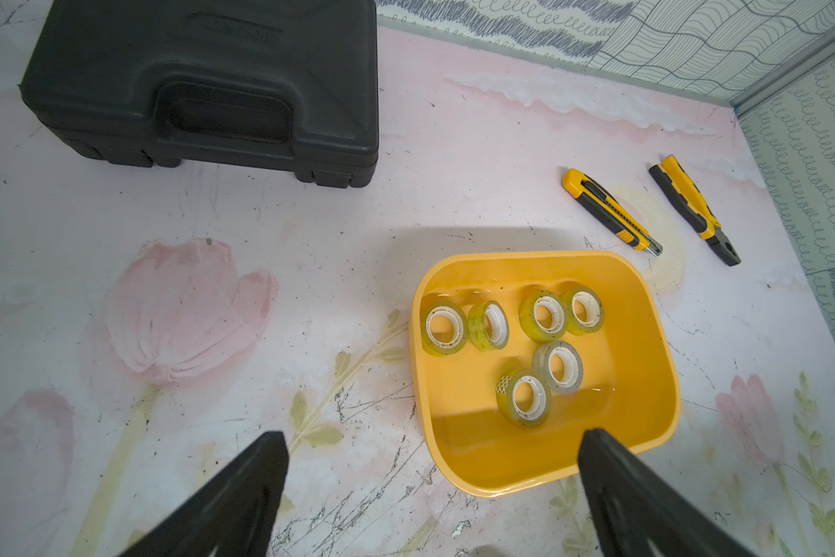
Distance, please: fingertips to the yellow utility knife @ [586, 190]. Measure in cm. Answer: 37.8 cm
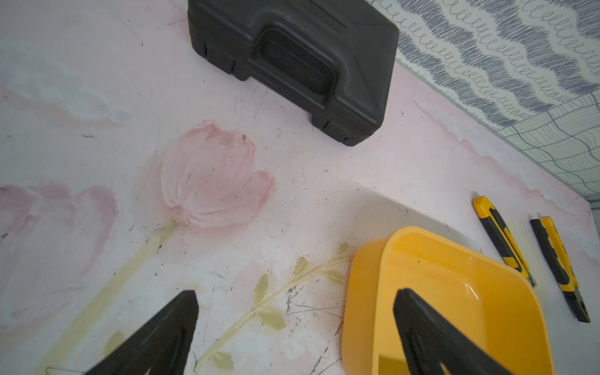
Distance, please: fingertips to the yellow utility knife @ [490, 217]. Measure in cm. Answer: 40.5 cm
